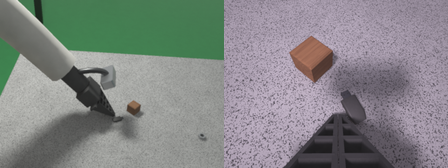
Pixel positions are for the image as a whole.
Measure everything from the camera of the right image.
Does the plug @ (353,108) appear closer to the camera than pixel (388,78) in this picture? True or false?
true

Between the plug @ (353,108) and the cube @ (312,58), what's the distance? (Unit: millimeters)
about 55 mm

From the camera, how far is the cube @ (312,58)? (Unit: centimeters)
about 10.5 cm

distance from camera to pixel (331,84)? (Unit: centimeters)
about 12.5 cm

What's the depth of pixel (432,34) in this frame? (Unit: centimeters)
about 16.2 cm

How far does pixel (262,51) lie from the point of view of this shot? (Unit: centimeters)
about 13.9 cm

